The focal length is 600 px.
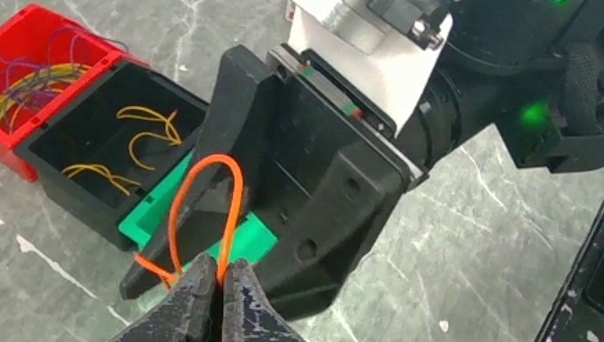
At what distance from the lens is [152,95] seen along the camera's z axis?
0.598 meters

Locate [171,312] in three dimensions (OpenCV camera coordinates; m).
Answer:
(-0.023, 0.025, 0.102)

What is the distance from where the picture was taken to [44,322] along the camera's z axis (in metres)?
0.485

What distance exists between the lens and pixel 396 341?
1.719 feet

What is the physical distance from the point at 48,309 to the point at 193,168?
0.323 metres

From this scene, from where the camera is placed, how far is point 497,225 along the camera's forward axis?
1.998 ft

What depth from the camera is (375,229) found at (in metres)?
0.225

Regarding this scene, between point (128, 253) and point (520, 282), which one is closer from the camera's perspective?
point (128, 253)

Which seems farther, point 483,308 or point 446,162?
point 446,162

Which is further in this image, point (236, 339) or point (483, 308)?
point (483, 308)

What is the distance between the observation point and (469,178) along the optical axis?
2.089ft

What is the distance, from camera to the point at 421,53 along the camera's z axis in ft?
0.670

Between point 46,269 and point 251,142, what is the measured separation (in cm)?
35.0

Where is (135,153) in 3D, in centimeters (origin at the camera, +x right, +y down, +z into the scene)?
(-16.7, -1.7, 58.6)

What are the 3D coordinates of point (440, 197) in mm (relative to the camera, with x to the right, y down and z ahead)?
(139, 28, 618)

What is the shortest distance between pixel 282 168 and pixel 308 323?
0.966 feet

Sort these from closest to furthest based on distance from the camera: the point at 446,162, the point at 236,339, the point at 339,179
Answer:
the point at 236,339
the point at 339,179
the point at 446,162

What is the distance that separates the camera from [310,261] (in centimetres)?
22.7

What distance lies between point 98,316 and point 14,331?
0.071m

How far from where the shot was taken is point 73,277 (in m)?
0.512

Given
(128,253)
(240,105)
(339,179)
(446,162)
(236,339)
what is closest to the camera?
(236,339)

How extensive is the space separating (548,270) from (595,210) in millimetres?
99

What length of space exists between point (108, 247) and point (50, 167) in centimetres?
9.6
